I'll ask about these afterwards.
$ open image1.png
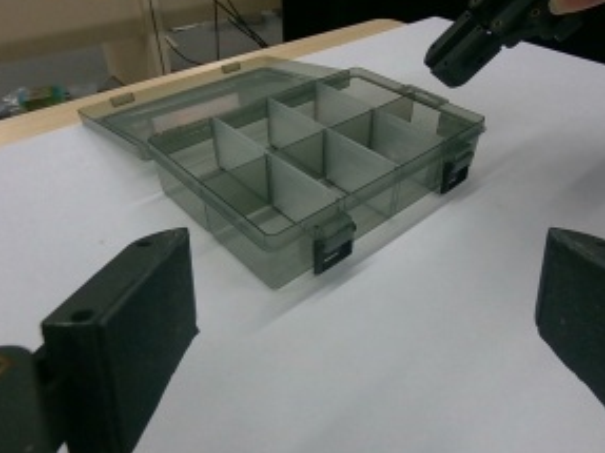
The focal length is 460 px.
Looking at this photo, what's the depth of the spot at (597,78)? 48.8cm
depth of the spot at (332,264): 25.6cm
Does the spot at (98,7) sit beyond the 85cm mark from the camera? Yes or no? yes
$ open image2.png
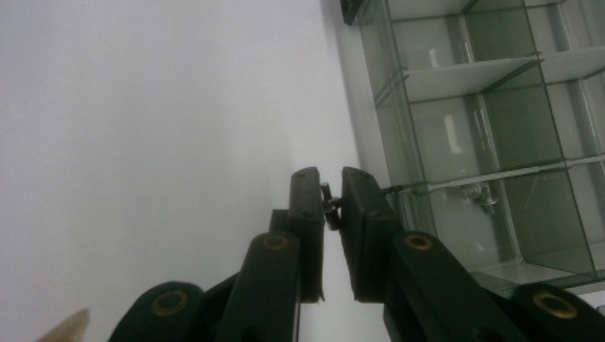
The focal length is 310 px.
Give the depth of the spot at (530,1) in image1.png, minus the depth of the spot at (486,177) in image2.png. 11.4cm
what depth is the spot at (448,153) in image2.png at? 16.9cm
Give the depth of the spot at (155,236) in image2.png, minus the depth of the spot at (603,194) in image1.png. -16.2cm
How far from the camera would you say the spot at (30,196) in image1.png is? 31.7cm
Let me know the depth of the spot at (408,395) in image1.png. 19.9cm
